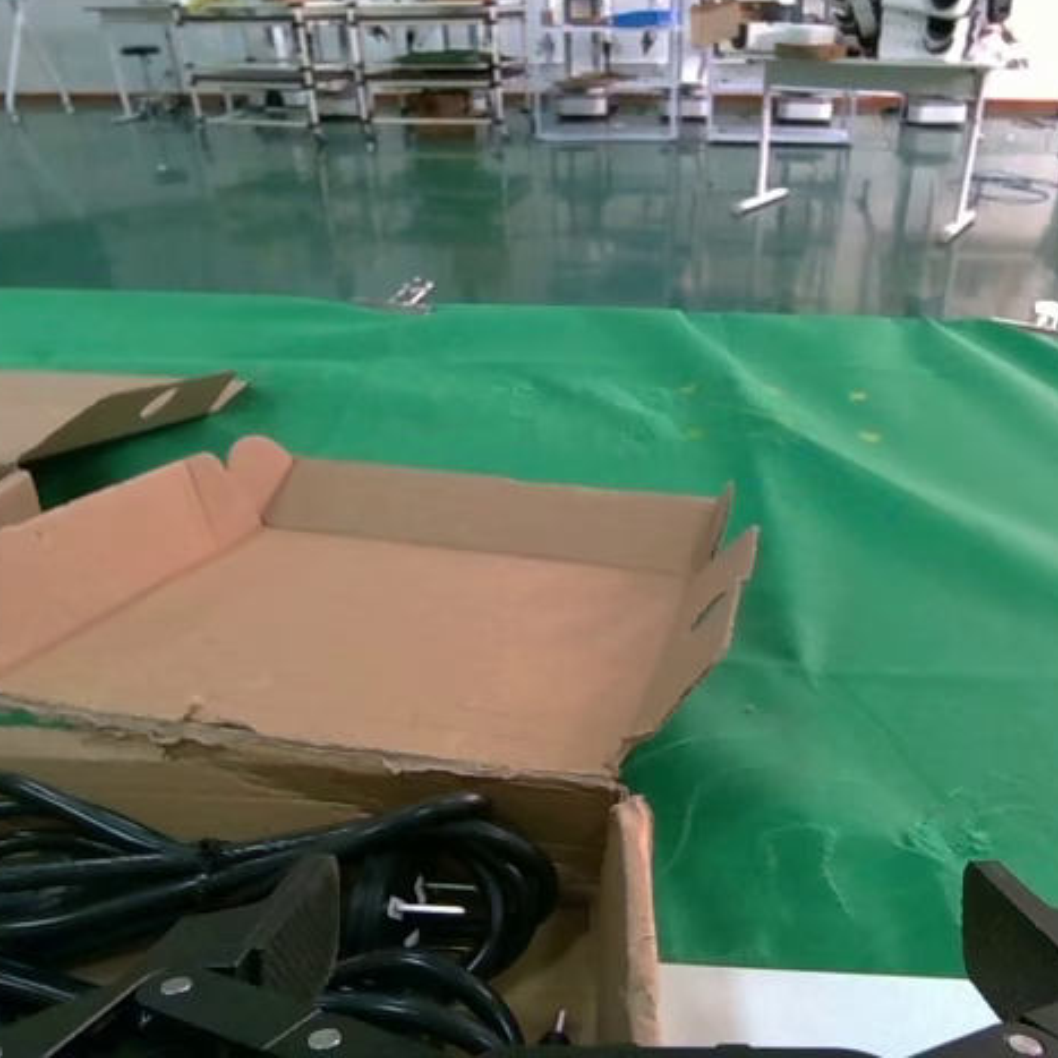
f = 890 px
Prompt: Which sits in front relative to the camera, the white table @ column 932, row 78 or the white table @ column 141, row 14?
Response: white table @ column 932, row 78

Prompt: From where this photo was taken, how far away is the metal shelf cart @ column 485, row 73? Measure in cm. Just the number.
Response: 457.7

